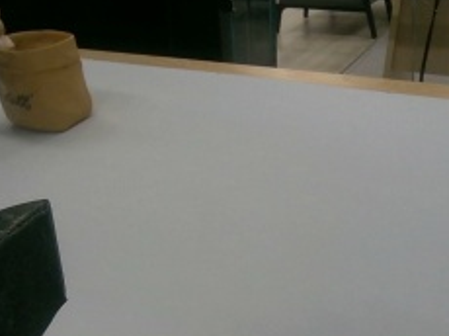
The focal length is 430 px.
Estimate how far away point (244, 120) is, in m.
0.404
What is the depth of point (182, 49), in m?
1.589
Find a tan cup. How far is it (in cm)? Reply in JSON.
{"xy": [40, 75], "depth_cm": 37.2}
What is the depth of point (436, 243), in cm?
24.5
